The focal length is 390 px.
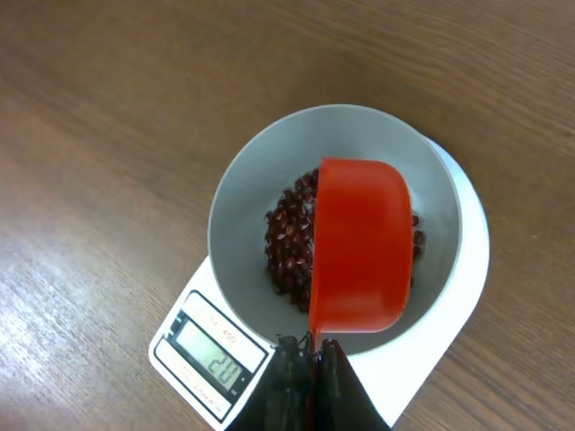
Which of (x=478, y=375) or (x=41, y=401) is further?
(x=41, y=401)

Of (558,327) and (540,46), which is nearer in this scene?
(558,327)

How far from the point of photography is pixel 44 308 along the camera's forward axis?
1.065 ft

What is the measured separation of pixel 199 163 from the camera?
311mm

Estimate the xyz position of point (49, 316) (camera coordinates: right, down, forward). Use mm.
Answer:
(-188, 80, 321)

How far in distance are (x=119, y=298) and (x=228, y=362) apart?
4.37 inches

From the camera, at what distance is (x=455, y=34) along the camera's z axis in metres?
0.270

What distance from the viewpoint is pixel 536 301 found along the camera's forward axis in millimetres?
218

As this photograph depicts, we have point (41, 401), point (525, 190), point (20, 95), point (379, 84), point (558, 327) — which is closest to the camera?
point (558, 327)

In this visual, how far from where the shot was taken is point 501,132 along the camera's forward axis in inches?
9.66

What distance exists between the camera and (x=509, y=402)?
212mm

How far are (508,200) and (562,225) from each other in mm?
34

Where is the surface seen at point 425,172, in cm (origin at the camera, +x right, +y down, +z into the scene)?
(6.9, -2.1, 19.0)

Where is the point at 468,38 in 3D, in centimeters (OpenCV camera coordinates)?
(12.9, -12.6, 26.6)

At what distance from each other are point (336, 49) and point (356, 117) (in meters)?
0.131

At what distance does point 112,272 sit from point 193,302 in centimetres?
9.1

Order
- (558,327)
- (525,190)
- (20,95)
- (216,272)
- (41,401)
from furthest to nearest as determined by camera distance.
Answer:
(20,95) > (41,401) > (525,190) > (558,327) > (216,272)

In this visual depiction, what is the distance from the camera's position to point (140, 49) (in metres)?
0.356

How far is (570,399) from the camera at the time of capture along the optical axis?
0.666ft

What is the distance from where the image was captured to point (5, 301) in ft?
1.111

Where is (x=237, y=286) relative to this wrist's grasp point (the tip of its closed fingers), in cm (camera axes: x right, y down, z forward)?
(-3.1, 0.1, 10.1)

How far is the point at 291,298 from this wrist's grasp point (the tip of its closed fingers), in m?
0.118

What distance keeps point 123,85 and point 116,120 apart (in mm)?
33

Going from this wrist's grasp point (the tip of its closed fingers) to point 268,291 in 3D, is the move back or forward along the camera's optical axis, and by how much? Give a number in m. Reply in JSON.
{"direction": "forward", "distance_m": 0.112}

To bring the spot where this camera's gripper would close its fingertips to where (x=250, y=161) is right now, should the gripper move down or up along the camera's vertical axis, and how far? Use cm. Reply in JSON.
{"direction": "up", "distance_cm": 6.3}

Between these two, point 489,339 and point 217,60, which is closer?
point 489,339

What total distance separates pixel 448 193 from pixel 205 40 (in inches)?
10.19
